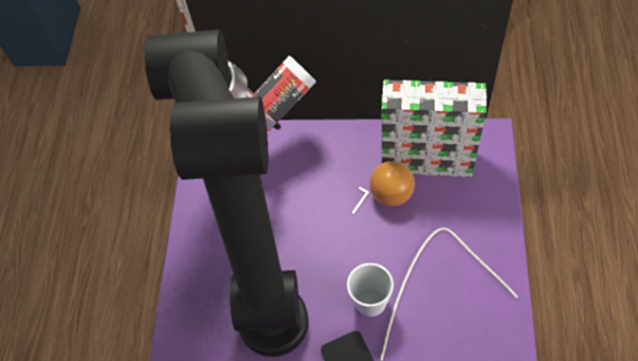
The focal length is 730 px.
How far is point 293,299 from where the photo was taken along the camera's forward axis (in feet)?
3.502

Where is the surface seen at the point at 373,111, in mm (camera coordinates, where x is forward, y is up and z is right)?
(1761, 167, 130)

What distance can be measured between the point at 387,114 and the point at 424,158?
146mm

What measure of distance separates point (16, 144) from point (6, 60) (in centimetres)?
38.1

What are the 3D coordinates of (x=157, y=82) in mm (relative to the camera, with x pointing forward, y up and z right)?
(959, 128, -211)

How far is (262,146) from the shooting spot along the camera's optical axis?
2.628 ft

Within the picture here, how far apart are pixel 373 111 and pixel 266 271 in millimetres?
845

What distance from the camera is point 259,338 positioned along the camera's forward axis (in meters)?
1.156

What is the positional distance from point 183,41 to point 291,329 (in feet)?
1.593

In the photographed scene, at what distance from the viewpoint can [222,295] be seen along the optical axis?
1236 mm

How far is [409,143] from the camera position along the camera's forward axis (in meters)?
1.242

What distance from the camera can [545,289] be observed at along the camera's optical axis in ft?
6.690

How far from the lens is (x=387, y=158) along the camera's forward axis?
1.291 meters

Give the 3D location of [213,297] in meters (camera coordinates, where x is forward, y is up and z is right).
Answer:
(1.235, -0.199, -0.179)

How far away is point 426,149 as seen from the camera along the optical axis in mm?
1252

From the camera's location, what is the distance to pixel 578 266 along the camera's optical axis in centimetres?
206.6
